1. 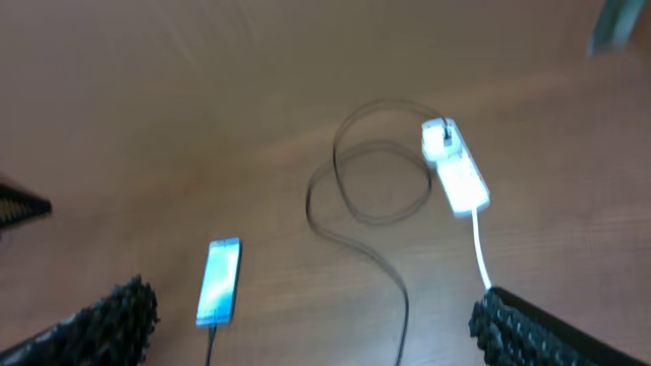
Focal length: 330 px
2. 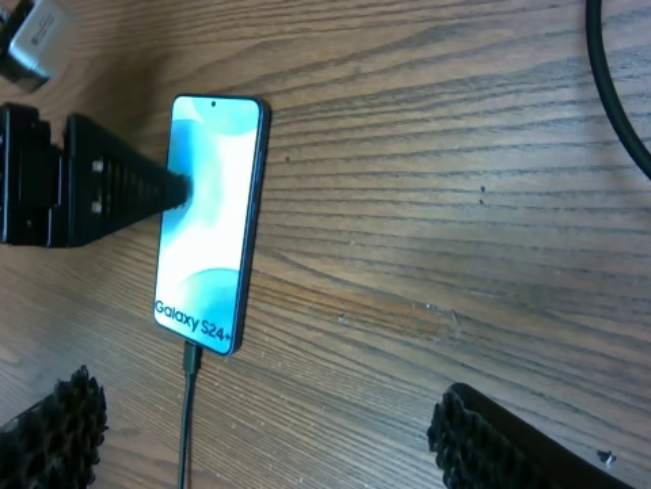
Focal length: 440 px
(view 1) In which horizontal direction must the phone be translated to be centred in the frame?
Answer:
Right.
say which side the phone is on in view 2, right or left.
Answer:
Left.
